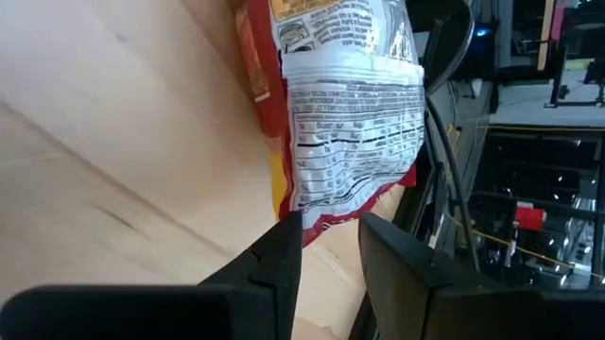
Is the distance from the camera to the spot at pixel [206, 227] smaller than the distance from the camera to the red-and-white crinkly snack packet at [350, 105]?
no
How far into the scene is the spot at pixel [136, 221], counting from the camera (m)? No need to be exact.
I'd say 0.11m.
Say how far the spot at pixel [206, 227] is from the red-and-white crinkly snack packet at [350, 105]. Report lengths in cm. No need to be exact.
Roughly 8cm in a straight line.
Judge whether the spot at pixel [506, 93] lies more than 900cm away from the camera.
no
